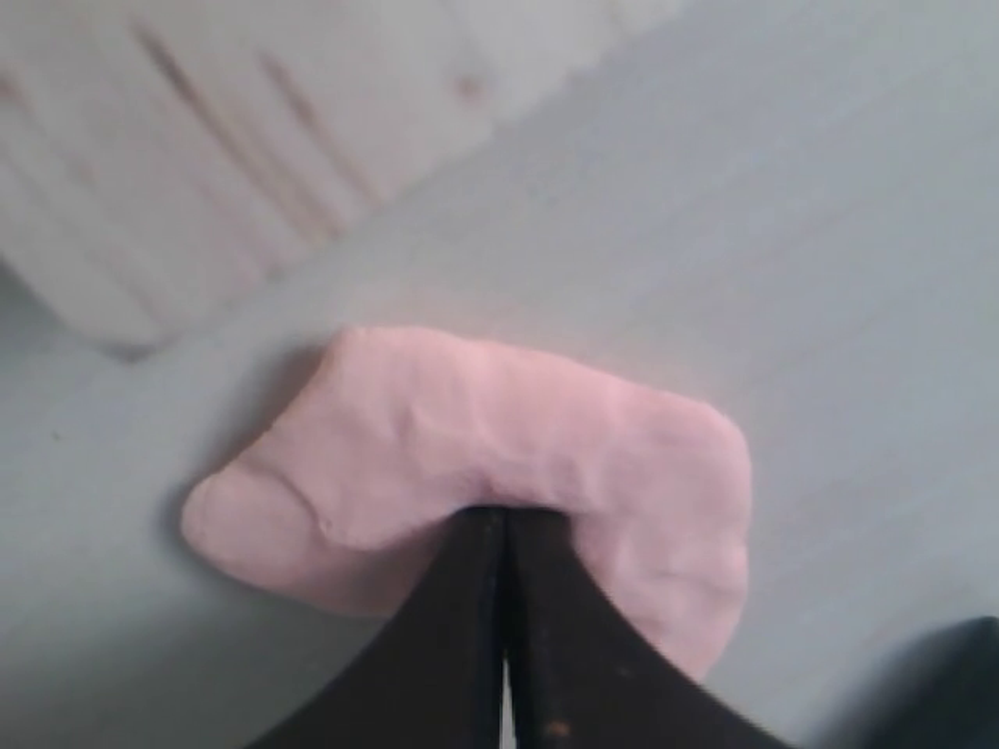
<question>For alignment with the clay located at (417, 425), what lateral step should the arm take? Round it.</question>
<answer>left 1 cm</answer>
